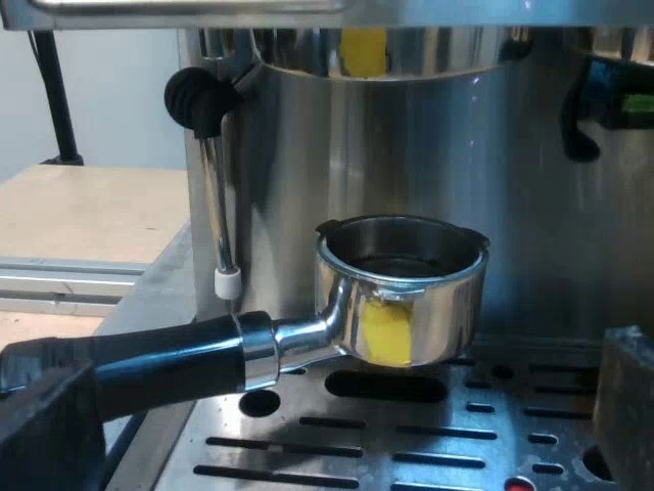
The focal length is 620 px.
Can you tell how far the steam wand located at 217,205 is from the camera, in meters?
Approximately 0.299 m

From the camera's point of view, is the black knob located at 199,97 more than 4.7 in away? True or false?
True

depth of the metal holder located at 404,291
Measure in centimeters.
Approximately 20.1 cm

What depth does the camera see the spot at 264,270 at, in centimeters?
Approximately 32.4 cm

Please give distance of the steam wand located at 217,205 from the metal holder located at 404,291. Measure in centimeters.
Approximately 13.1 cm

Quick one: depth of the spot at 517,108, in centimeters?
Approximately 27.0 cm

